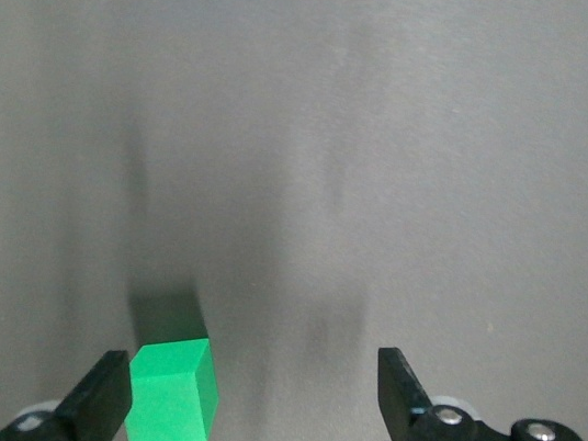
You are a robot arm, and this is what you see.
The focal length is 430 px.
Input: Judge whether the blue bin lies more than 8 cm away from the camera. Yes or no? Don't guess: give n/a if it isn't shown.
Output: n/a
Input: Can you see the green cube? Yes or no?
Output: yes
